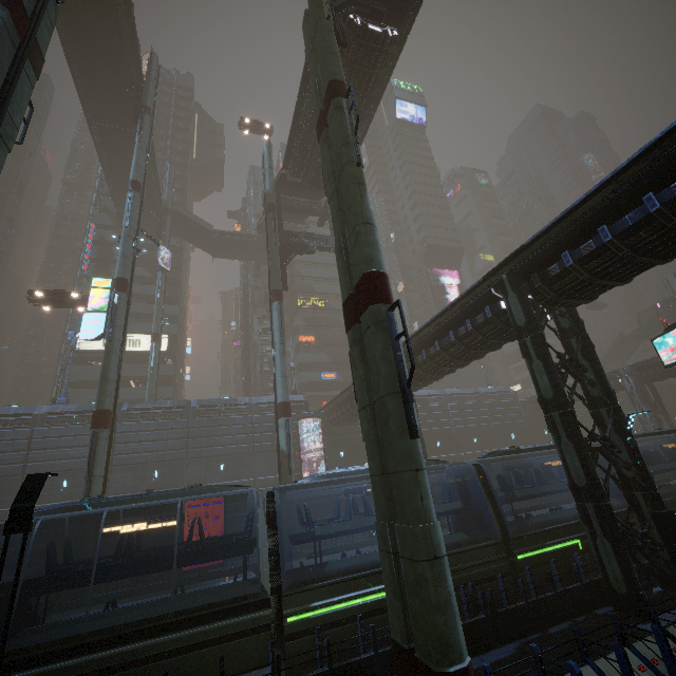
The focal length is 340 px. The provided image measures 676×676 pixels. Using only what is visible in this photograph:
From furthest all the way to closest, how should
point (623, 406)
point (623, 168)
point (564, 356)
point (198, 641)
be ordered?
point (623, 406) > point (564, 356) > point (623, 168) > point (198, 641)

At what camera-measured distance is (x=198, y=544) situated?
11.2m

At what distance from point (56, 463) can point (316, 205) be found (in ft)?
110

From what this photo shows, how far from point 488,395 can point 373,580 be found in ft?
135

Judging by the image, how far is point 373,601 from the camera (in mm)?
10055

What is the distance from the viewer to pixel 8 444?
27.4 meters

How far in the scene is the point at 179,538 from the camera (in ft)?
94.2

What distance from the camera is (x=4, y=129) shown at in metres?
9.55

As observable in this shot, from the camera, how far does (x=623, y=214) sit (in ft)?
34.8

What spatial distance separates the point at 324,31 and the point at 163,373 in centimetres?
4125

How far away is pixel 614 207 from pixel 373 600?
46.1ft

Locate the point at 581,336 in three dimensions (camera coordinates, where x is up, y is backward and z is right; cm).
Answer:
(7, -1399, 1008)

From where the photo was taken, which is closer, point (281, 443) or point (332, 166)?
point (332, 166)

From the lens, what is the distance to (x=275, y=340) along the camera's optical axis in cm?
2534

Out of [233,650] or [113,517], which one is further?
[113,517]

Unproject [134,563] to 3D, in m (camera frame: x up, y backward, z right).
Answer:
(-5.89, -8.83, -5.31)

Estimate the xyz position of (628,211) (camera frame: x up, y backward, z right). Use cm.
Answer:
(391, -1048, 902)

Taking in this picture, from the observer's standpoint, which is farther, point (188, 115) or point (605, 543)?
point (188, 115)

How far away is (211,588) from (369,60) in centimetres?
2690

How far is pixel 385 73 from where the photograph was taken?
21.8m

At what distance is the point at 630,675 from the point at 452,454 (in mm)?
35902

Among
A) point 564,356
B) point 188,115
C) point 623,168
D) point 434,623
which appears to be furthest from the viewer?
point 188,115

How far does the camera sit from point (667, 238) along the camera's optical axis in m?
10.3
